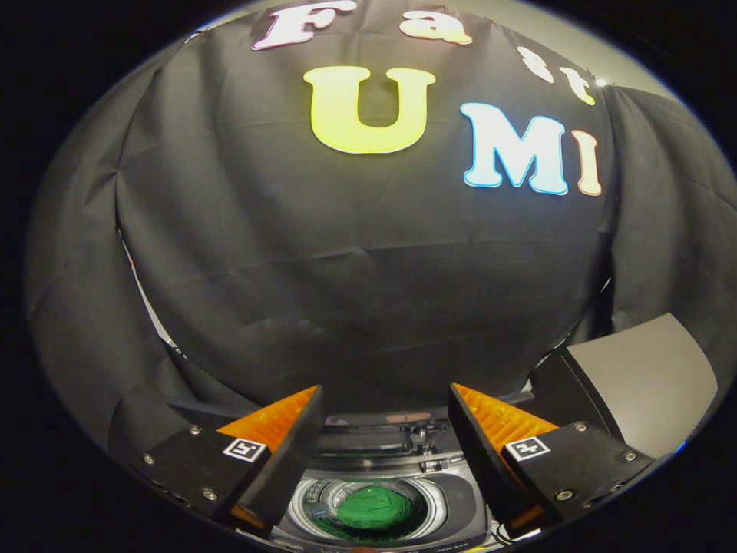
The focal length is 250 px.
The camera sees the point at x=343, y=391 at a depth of 81.4 cm.
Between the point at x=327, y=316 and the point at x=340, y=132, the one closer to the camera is the point at x=340, y=132.
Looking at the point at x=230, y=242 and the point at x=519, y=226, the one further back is the point at x=519, y=226.
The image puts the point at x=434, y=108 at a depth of 49.8 cm.
